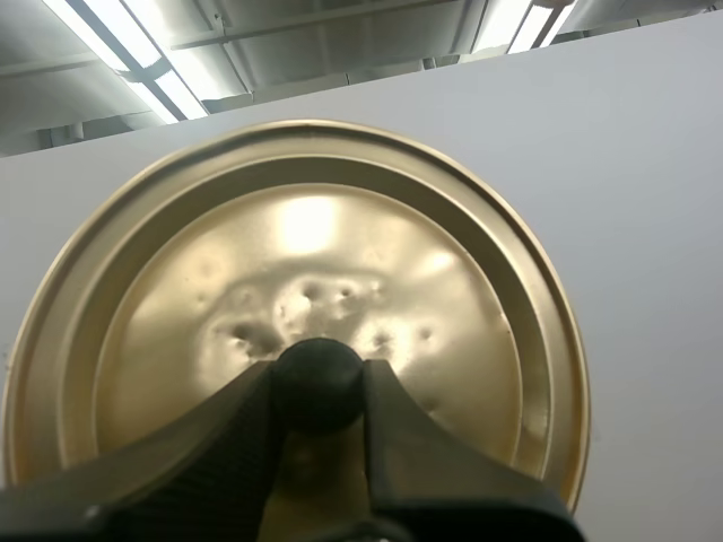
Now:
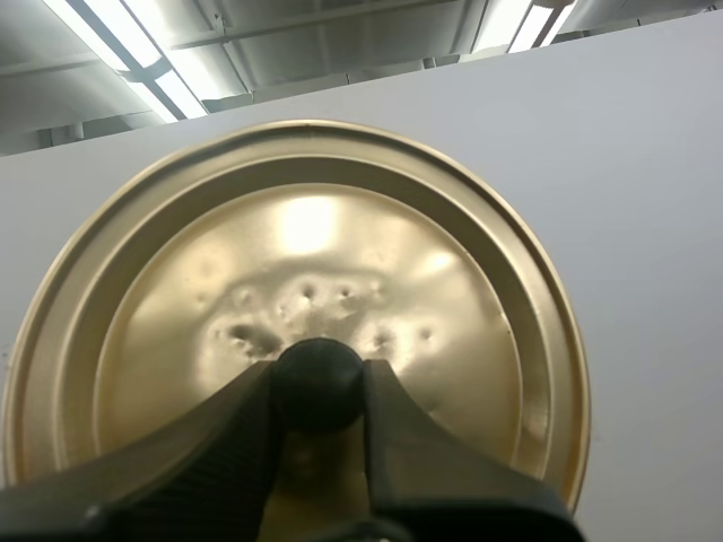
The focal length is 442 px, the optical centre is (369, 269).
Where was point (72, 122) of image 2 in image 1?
[72, 122]
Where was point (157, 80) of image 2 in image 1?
[157, 80]
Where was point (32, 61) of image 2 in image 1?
[32, 61]
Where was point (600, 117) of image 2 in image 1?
[601, 118]
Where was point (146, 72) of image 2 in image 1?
[146, 73]
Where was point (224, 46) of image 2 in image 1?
[224, 47]
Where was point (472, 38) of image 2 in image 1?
[472, 38]
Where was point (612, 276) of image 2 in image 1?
[613, 276]
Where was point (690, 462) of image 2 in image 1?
[691, 463]
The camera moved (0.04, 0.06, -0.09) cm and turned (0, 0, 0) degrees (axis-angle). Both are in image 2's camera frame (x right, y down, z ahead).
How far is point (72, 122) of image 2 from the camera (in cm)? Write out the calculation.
Same point in image 1: (72, 122)
Lens distortion: small
With the camera's turn undone = (72, 122) rotated by (0, 0, 0) degrees = (72, 122)
Disparity in x = 72 − 72 = 0 px, too small to triangulate
Depth by eye ≈ 227.1 cm
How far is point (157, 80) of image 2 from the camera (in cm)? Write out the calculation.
Same point in image 1: (157, 80)
Lens distortion: small
With the camera's turn undone = (157, 80) rotated by (0, 0, 0) degrees = (157, 80)
Disparity in x = 157 − 157 = 0 px, too small to triangulate
Depth by eye ≈ 201.5 cm
